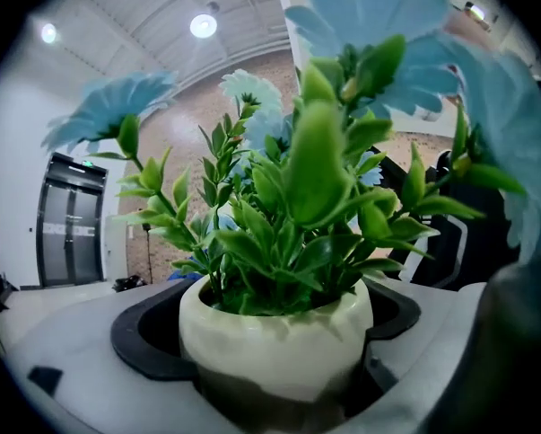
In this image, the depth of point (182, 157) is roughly 2.17 meters.
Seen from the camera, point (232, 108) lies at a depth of 2.01 meters.
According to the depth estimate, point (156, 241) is 2.14 meters from the camera.
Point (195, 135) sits 2.16 meters from the camera.
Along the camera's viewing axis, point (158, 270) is 2.07 meters out.
